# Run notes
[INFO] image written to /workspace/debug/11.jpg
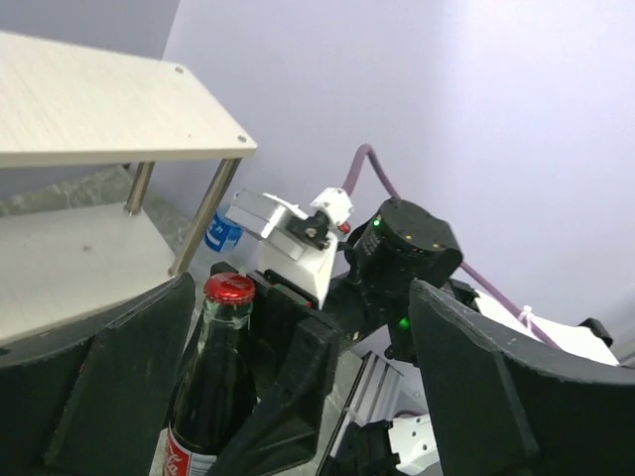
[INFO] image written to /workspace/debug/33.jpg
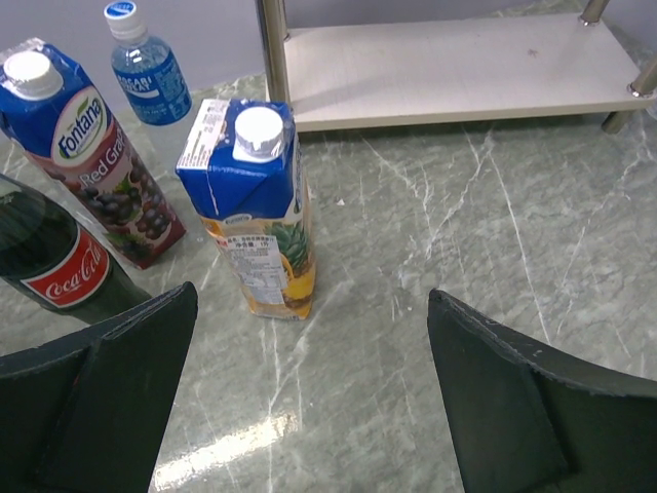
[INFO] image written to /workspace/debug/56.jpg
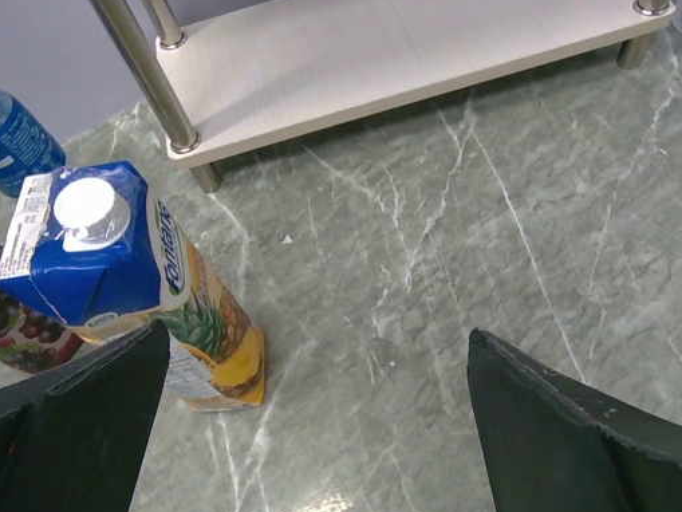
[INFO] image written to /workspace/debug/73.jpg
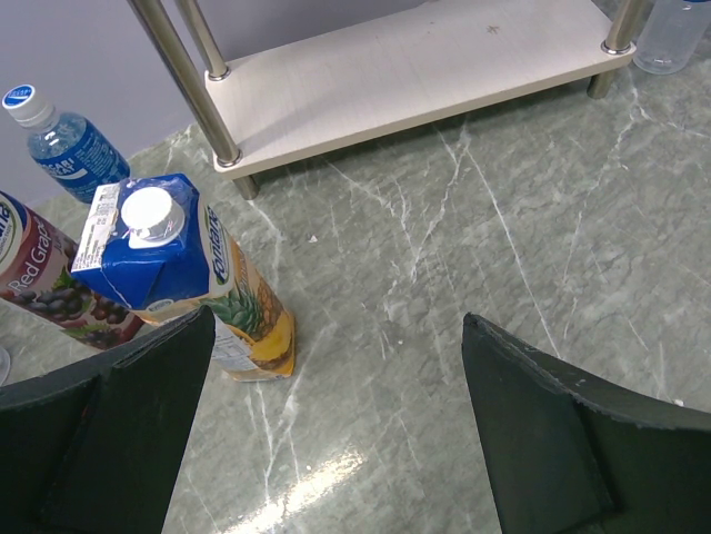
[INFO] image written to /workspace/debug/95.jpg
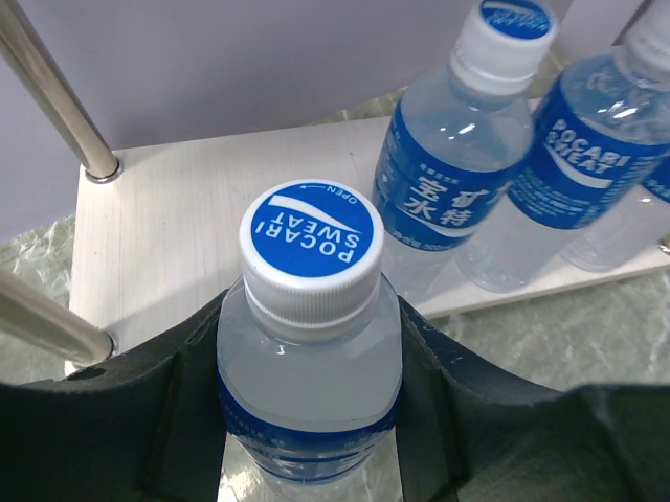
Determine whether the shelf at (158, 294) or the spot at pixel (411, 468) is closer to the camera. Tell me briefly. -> Should be the spot at pixel (411, 468).
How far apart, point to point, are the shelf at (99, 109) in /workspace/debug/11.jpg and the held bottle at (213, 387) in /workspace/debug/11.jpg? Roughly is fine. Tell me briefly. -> About 325 mm.
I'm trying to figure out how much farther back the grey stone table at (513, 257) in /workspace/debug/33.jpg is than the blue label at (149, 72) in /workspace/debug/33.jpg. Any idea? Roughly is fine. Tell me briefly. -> By about 71 mm.
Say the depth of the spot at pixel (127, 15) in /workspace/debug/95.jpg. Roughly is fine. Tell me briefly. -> 295 mm, roughly.
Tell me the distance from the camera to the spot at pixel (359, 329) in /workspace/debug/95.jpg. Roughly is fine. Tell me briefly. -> It's roughly 105 mm from the lens.
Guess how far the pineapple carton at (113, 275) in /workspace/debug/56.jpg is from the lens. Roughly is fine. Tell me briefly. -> 246 mm or so.
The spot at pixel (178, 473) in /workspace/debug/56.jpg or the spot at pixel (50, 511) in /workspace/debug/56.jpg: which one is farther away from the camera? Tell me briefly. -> It would be the spot at pixel (178, 473) in /workspace/debug/56.jpg.
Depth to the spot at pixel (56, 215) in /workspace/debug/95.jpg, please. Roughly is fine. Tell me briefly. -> Looks like 392 mm.
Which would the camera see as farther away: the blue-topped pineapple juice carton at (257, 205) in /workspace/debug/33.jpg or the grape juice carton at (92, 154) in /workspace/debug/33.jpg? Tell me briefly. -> The grape juice carton is the farther one.
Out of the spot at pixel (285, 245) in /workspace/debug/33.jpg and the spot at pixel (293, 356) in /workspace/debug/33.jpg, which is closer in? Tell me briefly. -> Pretty sure it's the spot at pixel (285, 245) in /workspace/debug/33.jpg.
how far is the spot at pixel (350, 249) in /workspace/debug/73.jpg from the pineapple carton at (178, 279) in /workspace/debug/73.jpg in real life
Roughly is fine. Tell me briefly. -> It comes to 257 mm.
